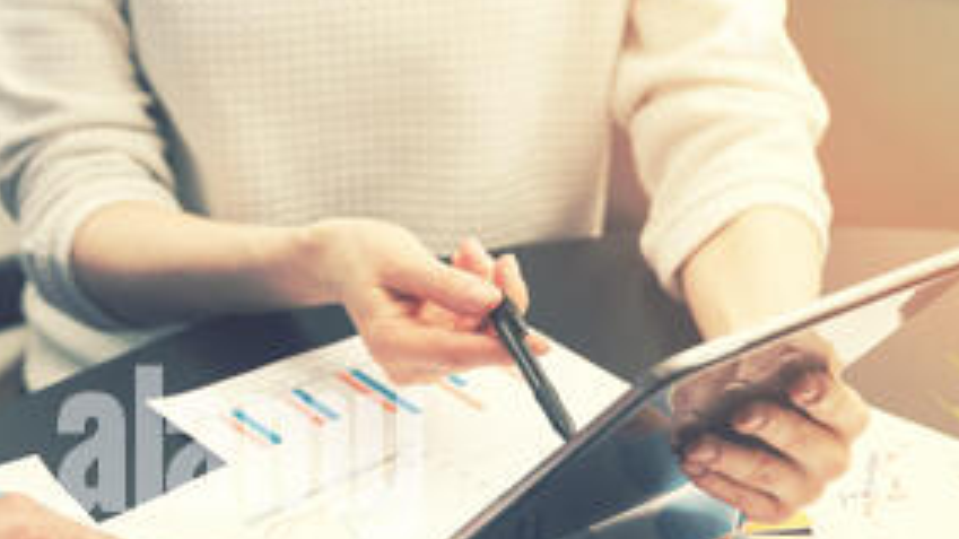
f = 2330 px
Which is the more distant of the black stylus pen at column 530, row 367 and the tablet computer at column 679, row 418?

black stylus pen

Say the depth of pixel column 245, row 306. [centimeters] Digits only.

113.7

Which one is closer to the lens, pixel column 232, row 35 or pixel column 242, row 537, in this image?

pixel column 242, row 537

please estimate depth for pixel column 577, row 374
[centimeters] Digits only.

107.4

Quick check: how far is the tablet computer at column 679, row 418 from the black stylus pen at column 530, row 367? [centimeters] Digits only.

16.4

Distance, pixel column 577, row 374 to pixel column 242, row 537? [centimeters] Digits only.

21.6

